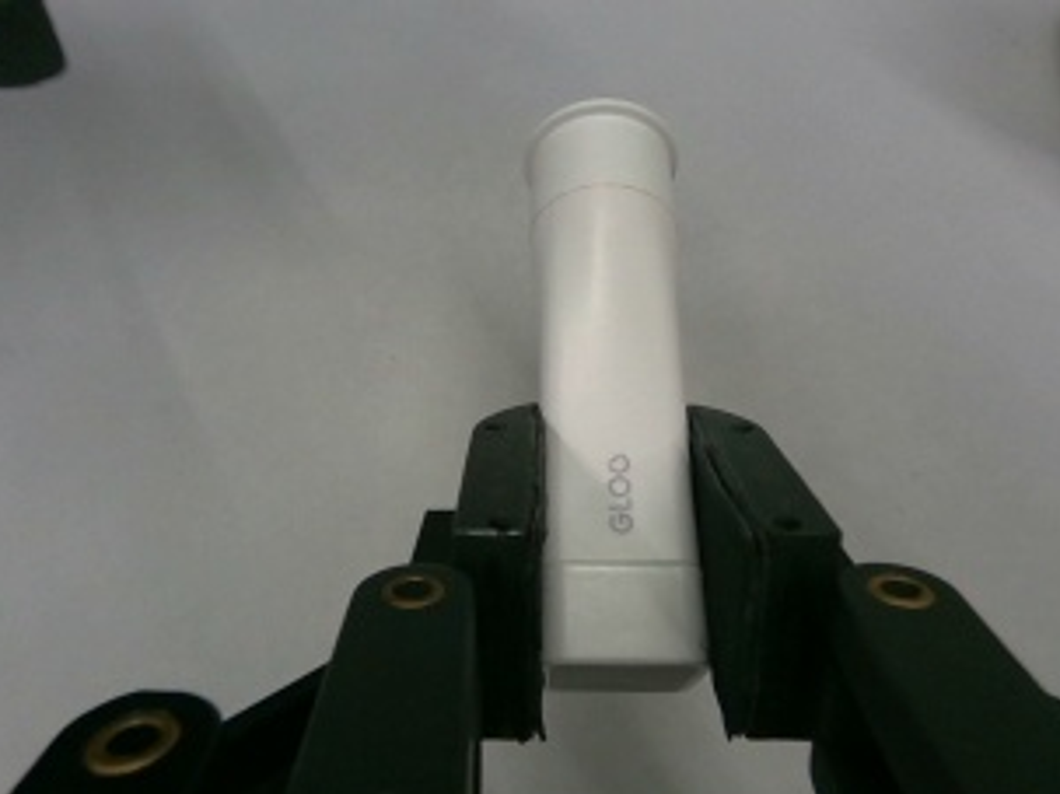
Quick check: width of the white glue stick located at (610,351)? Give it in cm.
1.6 cm
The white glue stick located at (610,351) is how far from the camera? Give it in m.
0.086 m
